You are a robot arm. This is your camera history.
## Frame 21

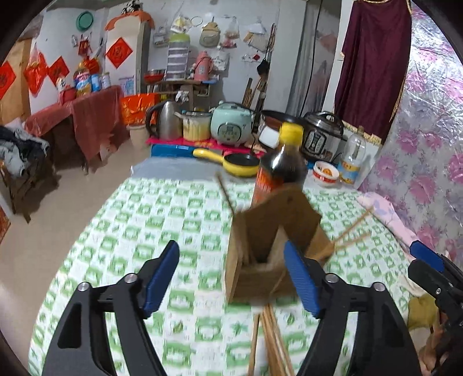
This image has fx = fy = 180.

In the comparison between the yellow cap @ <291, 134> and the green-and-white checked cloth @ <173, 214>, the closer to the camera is the yellow cap.
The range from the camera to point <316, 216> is 25.0 cm.
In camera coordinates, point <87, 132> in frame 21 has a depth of 108.8 cm.
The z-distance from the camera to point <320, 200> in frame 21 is 57.5 cm.
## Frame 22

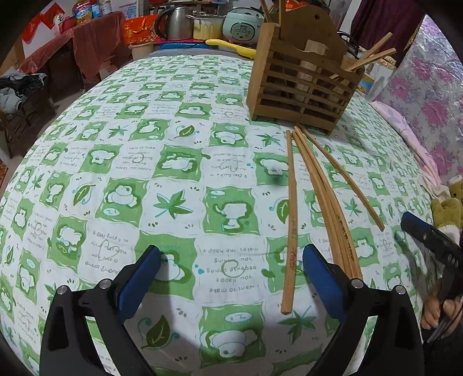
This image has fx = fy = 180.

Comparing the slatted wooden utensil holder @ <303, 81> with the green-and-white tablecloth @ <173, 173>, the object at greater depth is the slatted wooden utensil holder.
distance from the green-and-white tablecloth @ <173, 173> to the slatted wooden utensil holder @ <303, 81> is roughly 19.2 cm
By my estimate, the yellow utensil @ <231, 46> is 50.5 cm from the camera.
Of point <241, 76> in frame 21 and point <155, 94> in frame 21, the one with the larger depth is point <241, 76> in frame 21.
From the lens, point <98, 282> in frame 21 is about 23.5 cm away.
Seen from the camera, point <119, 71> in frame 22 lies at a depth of 31.6 cm.
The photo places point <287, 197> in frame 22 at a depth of 15.8 cm.
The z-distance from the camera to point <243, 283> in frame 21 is 22.4 cm.
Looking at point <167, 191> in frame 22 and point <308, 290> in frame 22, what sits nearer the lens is point <308, 290> in frame 22.
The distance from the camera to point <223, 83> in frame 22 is 28.3 cm.
